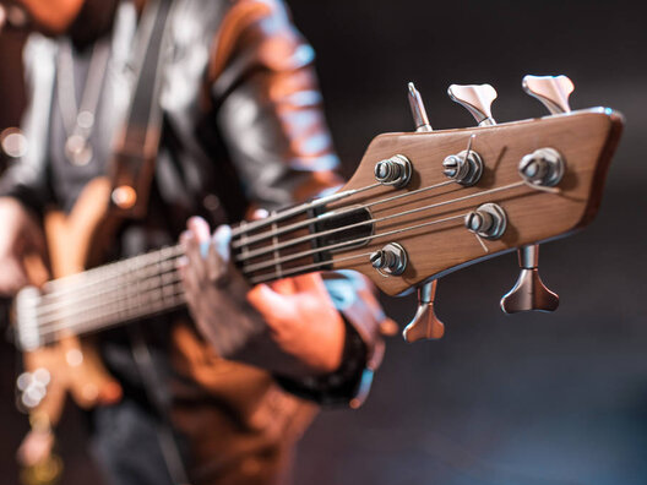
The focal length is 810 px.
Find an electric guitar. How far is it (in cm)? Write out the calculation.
Position in the image: (347, 228)
Edges: (18, 336), (616, 140)
Size in the image = √((616 − 18)² + (336 − 140)²) = 629 px
True size ≈ 75.0 cm
Distance from the camera = focal length × true size ÷ size in the image = 810 × 75.0 ÷ 629 = 96.6 cm
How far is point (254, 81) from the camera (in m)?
1.300
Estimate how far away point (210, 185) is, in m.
1.462
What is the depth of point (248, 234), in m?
1.165
